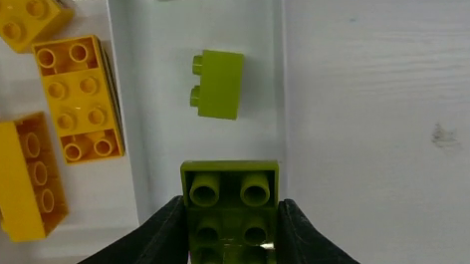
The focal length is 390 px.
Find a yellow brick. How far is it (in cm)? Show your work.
Pixel: (21, 166)
Endpoints: (7, 122), (38, 239)
Apparent size = √((38 - 7)² + (239 - 122)²) = 121 px
Actual size ≈ 6.3 cm
Distance from the camera = focal length × actual size / apparent size = 390 × 6.3 / 121 = 20.3 cm
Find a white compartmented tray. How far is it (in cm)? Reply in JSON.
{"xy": [151, 37], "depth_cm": 20.5}
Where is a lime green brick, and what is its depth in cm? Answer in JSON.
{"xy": [231, 196], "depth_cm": 13.5}
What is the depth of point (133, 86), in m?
0.21
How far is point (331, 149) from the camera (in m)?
0.23
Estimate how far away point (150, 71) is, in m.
0.21
